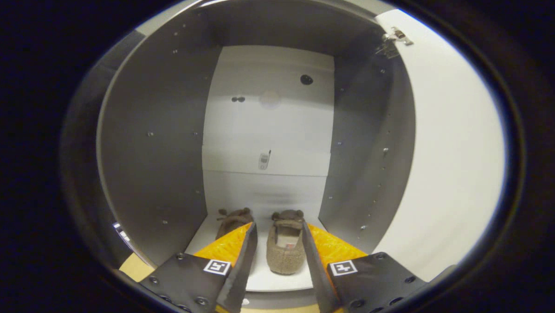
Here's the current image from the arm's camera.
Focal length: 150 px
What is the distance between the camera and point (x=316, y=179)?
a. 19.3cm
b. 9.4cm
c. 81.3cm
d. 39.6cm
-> d. 39.6cm
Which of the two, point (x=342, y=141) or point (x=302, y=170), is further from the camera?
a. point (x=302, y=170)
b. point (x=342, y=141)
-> a. point (x=302, y=170)
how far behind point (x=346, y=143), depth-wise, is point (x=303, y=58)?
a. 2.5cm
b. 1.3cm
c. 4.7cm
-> c. 4.7cm
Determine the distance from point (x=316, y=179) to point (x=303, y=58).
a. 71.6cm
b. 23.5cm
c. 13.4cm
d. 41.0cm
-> d. 41.0cm
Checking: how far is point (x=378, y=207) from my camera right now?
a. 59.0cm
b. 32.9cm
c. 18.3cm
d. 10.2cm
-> c. 18.3cm
